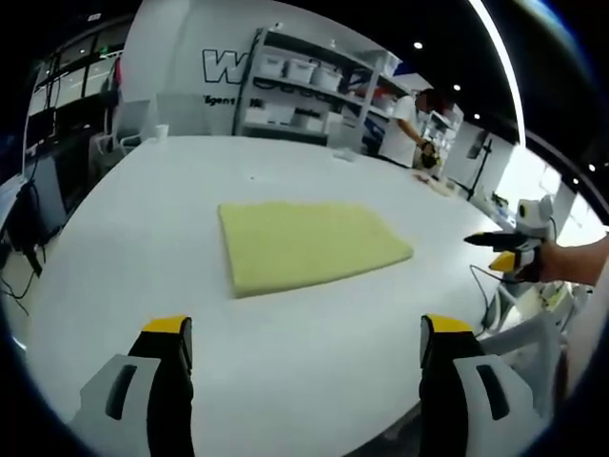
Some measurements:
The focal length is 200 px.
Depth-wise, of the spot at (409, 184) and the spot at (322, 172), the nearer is the spot at (322, 172).
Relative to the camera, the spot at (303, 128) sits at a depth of 227.8 centimeters.
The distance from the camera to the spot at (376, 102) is 248.9 centimeters.
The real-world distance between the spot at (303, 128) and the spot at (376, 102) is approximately 128.5 centimeters.
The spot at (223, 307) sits 21.3 centimeters from the camera.
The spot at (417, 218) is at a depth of 61.4 centimeters.
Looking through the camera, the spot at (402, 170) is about 137.4 centimeters away.
